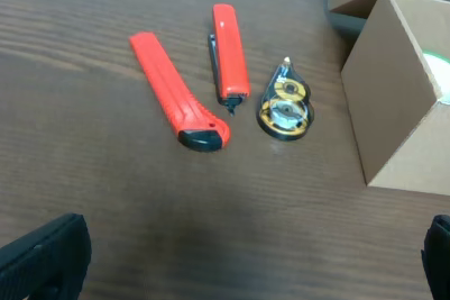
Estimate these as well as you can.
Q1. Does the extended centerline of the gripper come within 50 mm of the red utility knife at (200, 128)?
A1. nope

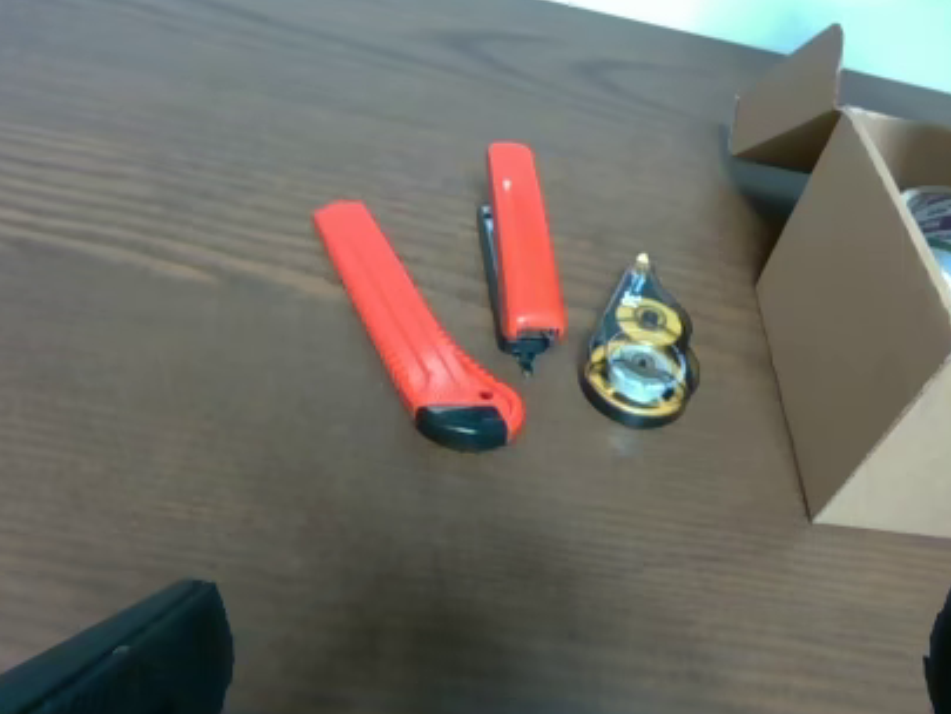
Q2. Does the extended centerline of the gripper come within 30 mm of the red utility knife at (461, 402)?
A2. nope

